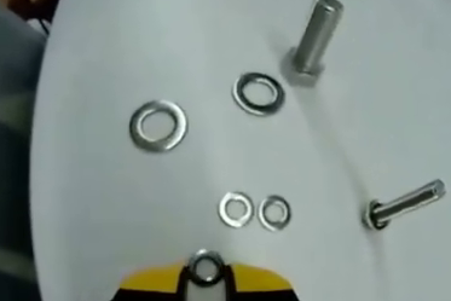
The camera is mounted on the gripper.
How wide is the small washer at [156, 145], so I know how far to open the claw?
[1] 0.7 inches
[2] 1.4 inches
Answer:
2
